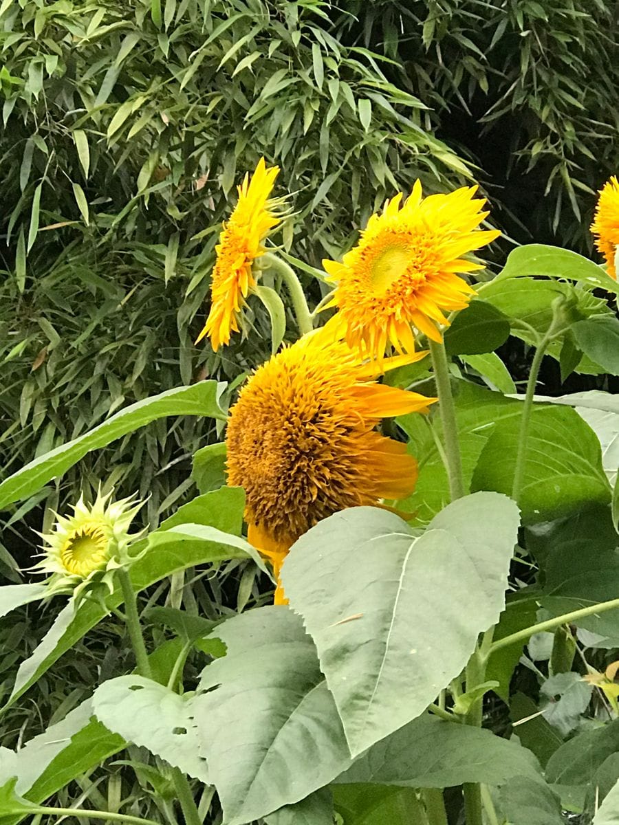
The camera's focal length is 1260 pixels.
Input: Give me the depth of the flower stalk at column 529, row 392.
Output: around 0.831 m
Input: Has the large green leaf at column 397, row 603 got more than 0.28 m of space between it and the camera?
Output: yes
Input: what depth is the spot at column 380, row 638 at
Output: around 0.676 m
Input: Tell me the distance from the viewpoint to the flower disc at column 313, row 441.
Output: around 0.808 m
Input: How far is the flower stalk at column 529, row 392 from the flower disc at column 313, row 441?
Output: around 0.148 m
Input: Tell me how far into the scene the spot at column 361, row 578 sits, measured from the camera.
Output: around 0.711 m
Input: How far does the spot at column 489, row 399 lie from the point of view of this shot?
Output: around 0.931 m
